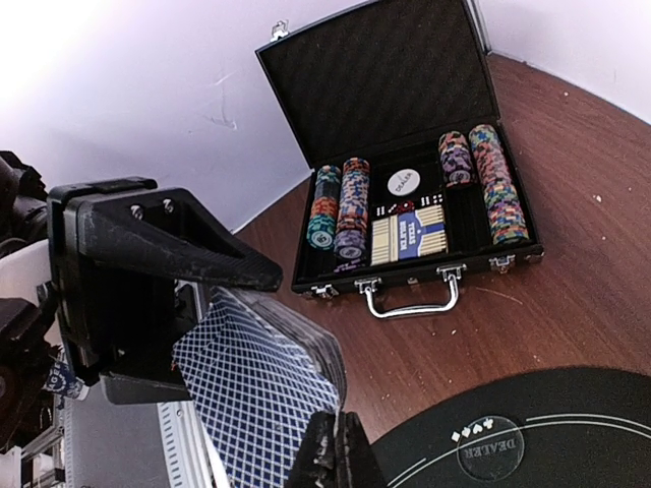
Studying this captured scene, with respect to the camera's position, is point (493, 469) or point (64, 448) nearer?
point (493, 469)

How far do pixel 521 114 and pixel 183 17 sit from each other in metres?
0.53

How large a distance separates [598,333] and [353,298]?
28.0 cm

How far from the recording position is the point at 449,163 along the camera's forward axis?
402 millimetres

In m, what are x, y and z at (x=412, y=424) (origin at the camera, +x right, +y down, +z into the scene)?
(0.080, 0.177, 0.296)

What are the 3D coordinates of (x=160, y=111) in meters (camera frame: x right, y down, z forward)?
(-0.276, -0.211, 0.488)

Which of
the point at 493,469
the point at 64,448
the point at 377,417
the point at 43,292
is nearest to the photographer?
the point at 43,292

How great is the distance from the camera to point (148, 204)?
0.13 m

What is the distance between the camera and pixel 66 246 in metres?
0.11

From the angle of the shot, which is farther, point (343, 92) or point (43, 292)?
point (343, 92)

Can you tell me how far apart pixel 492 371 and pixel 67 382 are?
757 mm

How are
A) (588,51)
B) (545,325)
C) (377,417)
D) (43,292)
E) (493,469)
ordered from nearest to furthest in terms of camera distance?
1. (43,292)
2. (493,469)
3. (545,325)
4. (377,417)
5. (588,51)

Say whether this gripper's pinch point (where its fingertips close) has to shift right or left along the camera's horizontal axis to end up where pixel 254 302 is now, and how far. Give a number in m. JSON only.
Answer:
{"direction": "left", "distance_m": 0.027}

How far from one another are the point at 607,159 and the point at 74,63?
30.16 inches

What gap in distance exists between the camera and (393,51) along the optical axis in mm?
406

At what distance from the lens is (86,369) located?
138mm

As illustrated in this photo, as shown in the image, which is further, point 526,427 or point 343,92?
point 343,92

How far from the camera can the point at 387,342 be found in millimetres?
361

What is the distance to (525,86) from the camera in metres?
0.47

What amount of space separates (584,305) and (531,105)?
32.7 centimetres

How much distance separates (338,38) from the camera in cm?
41.0

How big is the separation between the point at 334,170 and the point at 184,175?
276mm

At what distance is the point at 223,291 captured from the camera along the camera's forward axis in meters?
0.13

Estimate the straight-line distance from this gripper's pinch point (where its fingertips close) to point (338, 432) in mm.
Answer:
16

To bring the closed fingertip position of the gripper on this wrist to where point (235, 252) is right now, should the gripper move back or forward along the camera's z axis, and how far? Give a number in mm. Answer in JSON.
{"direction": "forward", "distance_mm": 47}

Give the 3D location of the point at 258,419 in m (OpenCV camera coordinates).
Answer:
(-0.025, 0.061, 0.106)

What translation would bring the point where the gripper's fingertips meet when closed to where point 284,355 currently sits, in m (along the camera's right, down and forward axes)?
(-0.016, -0.020, 0.010)
